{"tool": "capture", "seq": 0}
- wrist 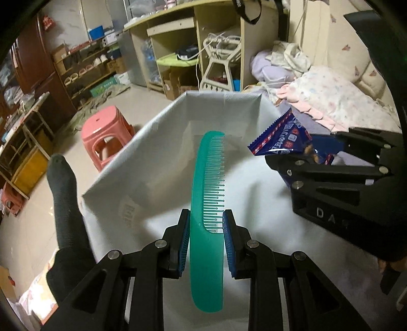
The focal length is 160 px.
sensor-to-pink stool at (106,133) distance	24.8 in.
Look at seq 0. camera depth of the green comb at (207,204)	4.5 in.
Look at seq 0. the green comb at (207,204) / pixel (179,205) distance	5.7 in.
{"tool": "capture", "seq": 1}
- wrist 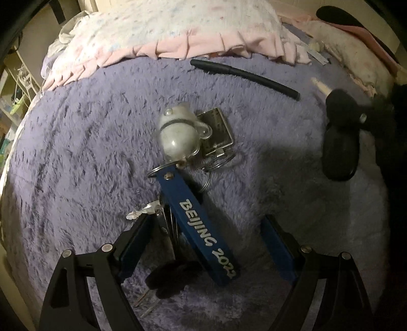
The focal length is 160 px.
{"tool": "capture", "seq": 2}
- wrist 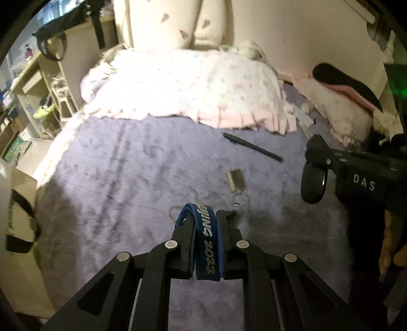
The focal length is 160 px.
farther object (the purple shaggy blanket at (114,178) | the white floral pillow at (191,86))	The white floral pillow.
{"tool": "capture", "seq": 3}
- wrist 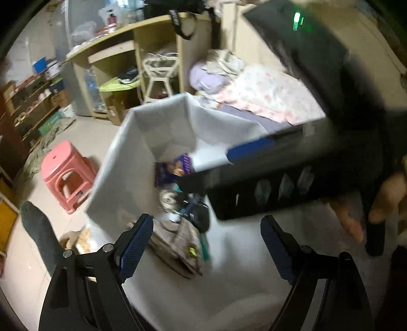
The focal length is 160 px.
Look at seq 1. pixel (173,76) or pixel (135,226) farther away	Pixel (173,76).
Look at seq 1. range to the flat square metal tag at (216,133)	5.1 in.
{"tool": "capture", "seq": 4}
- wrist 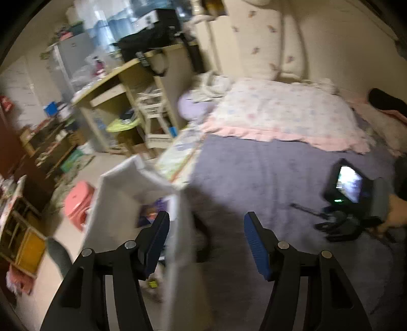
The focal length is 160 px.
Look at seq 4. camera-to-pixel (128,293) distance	1.7 in.
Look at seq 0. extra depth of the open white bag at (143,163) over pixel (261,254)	5.1 in.
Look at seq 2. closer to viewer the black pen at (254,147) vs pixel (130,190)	Pixel (130,190).
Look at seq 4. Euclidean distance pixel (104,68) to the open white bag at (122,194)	35.5 in.
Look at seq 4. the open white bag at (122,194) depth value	13.2 in.
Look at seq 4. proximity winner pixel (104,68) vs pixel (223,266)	Pixel (223,266).
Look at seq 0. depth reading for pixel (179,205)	9.8 in.
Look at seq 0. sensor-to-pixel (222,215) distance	4.3 in.
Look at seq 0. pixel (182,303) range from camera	6.7 in.
